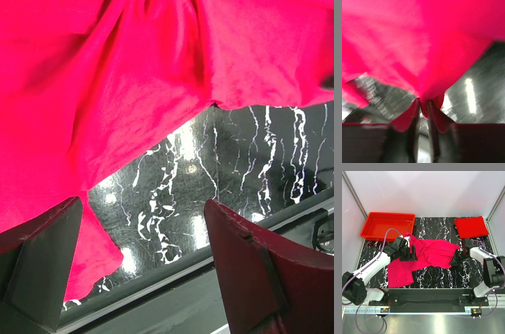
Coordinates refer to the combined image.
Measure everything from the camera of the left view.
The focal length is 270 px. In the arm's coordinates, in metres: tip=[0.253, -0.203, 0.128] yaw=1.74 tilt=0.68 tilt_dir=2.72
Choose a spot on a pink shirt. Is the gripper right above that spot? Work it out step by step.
Pink shirt: pixel (62, 104)
Going straight down, the gripper lands at: (93, 155)
Offset right in the picture ≈ -0.025 m
Offset up in the picture ≈ 0.046 m
Picture right, in the arm's axes = (cos(yaw), sin(yaw)) = (cos(1.74), sin(1.74)) = (-0.168, 0.986)
Picture up, in the arm's axes = (-sin(yaw), cos(yaw)) = (-0.986, -0.168)
Move = offset right × picture right + offset up × picture up = -0.025 × (-0.168, 0.986) + 0.046 × (-0.986, -0.168) = (-0.041, -0.032) m
Target = tip + move = (0.253, -0.203) + (-0.041, -0.032) = (0.212, -0.235) m
Distance to move = √((-0.041)² + (-0.032)²) = 0.052 m
Lined up (within 0.02 m)? 0.052 ≥ 0.02, so no
